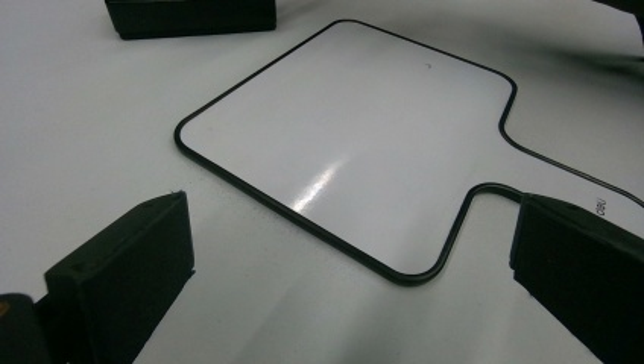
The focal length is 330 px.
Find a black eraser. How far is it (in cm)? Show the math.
Position in the image: (143, 18)
Edges: (111, 19), (275, 19)
Size in the image = 275 - 111 = 164 px
Actual size ~ 12.4 cm
Distance from the camera = focal length * actual size / size in the image = 330 * 12.4 / 164 = 25.0 cm
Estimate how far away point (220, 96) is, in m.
0.214
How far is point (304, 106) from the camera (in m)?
0.215
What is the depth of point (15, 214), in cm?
15.5
